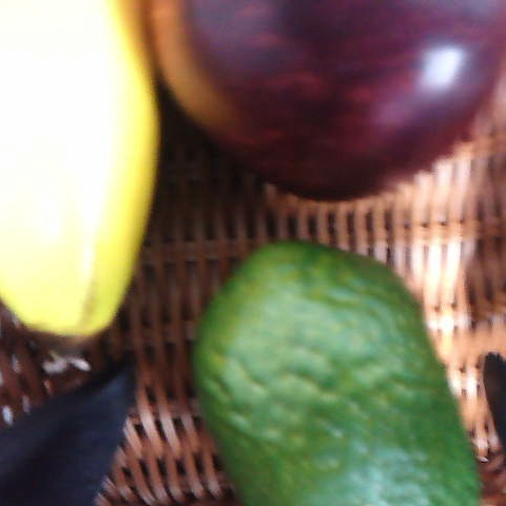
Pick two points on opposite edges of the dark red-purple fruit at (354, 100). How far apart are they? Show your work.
Actual span ~ 5.4 cm
Edges: (176, 100), (487, 100)
Apparent span = 487 - 176 = 311 px
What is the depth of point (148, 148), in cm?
9.7
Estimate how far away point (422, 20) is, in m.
0.070
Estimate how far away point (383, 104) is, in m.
0.073
